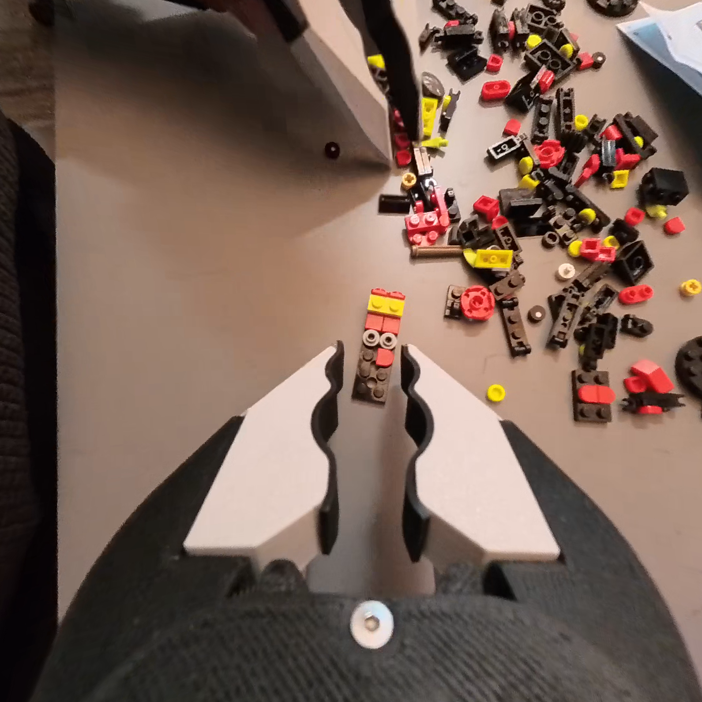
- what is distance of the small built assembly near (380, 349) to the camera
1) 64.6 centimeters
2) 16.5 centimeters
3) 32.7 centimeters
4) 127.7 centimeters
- 2
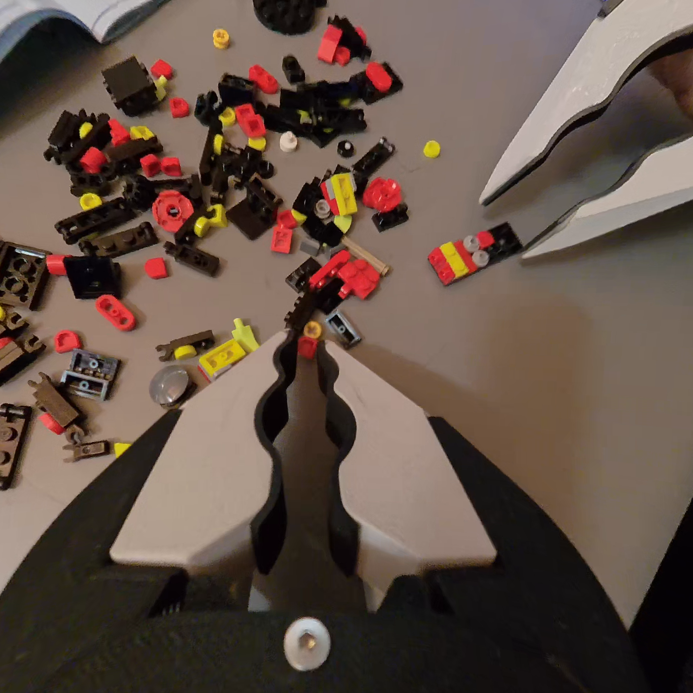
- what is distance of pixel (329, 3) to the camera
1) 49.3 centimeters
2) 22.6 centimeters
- 2
